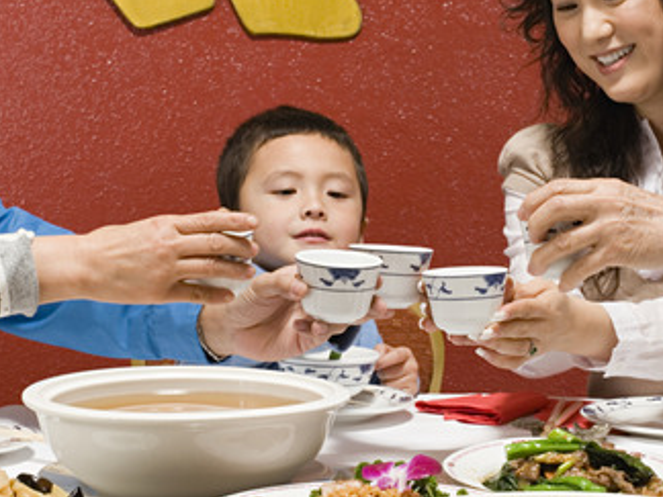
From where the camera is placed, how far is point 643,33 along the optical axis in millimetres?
2791

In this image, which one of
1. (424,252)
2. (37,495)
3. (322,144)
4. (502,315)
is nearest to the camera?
(37,495)

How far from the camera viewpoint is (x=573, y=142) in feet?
9.88

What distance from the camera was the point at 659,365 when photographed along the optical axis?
233 cm

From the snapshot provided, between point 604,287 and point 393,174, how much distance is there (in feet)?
5.14

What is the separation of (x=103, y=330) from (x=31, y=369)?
1.95 m

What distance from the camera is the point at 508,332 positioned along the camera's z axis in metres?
2.10

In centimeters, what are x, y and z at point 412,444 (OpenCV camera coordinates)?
(12, 30, 197)

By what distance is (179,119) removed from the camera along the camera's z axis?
4.29 metres

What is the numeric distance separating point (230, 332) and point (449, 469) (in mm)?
659

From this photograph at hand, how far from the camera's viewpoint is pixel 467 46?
14.3 ft

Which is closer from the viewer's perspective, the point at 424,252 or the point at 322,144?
the point at 424,252

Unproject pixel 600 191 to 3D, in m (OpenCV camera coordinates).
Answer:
(0.36, -0.08, 1.77)

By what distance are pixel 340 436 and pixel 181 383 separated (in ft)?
1.46

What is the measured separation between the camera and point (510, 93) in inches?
172

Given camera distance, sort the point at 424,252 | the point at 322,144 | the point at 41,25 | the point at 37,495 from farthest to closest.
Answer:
1. the point at 41,25
2. the point at 322,144
3. the point at 424,252
4. the point at 37,495

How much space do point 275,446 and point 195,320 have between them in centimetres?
87

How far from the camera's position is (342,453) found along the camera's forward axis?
188 centimetres

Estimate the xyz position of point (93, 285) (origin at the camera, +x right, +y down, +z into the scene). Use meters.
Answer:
(-0.33, 0.05, 1.80)

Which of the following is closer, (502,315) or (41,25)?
(502,315)

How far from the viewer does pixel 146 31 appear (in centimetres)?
425

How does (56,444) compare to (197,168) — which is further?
(197,168)

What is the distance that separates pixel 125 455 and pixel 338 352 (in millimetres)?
901
